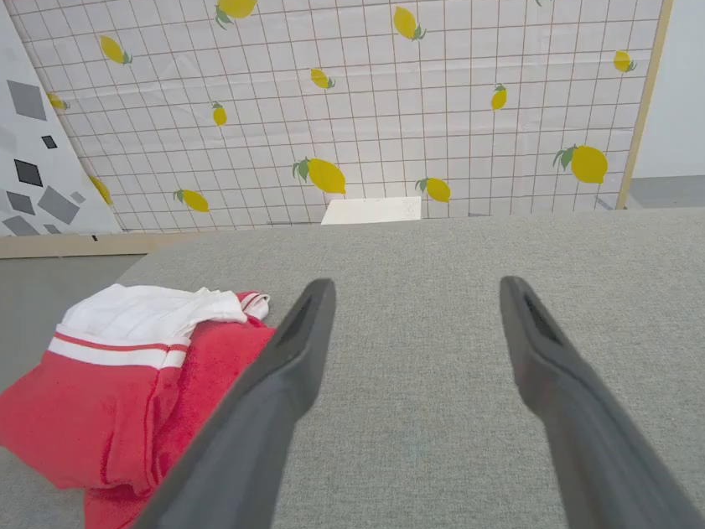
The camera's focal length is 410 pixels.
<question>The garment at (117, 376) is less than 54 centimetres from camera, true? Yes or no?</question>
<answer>Yes.</answer>
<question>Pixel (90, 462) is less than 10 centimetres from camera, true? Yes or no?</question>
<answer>No.</answer>
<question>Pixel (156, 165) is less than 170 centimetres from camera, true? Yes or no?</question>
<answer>Yes.</answer>
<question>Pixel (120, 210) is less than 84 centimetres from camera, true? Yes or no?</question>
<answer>No.</answer>
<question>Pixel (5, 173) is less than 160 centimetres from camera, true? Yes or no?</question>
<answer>Yes.</answer>
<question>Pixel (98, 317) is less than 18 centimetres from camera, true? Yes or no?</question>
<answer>No.</answer>
